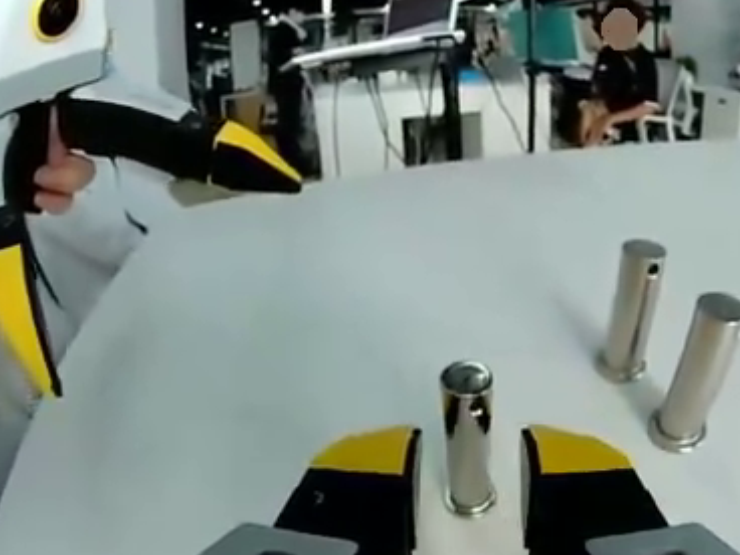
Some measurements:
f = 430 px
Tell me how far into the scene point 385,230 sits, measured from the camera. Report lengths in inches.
14.3 inches
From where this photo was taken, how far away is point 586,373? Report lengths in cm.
17.9 centimetres
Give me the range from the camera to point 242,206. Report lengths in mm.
475 millimetres
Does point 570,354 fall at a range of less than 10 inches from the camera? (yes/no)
yes
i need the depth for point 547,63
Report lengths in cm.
149.5 centimetres
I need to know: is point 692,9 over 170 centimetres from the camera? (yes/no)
yes
